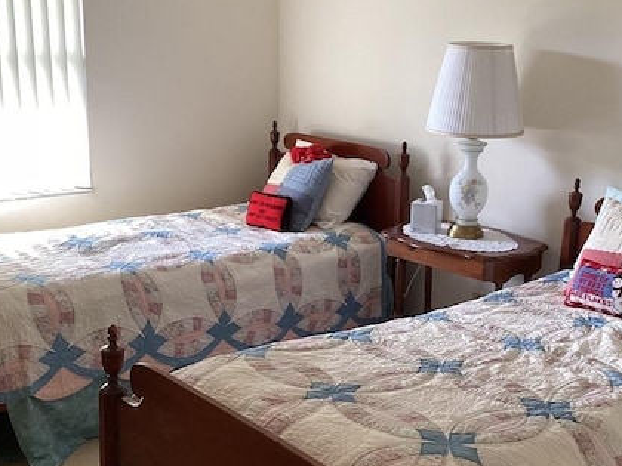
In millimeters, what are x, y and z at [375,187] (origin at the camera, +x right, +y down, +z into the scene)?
(312, -221, 4071)

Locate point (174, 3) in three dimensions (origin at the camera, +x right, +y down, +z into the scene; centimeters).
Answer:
(-68, -114, 426)

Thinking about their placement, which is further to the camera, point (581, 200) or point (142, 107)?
point (142, 107)

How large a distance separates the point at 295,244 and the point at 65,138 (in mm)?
1258

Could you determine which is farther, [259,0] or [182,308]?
[259,0]

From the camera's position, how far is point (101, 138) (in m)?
4.14

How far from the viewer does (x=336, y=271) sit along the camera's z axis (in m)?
3.68

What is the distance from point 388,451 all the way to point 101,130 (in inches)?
111

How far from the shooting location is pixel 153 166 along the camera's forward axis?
4344 mm

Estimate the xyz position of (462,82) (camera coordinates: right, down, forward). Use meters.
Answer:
(0.59, -0.58, 3.24)

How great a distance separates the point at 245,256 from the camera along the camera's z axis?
3.47 m

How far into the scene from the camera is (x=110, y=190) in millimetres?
4214

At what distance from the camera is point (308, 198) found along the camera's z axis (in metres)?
3.87

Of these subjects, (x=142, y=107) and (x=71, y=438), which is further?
(x=142, y=107)

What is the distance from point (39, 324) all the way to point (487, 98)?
1835 millimetres

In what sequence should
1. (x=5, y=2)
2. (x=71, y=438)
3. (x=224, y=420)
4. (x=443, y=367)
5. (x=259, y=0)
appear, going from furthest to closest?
(x=259, y=0) → (x=5, y=2) → (x=71, y=438) → (x=443, y=367) → (x=224, y=420)

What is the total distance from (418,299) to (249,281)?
102 centimetres

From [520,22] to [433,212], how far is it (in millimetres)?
850

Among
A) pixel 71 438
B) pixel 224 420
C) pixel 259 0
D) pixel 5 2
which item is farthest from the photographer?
pixel 259 0

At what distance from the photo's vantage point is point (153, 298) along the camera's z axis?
322 cm

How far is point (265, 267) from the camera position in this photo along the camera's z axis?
3482 mm

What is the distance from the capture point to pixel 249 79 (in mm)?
4605

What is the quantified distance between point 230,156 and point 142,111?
1.86 ft
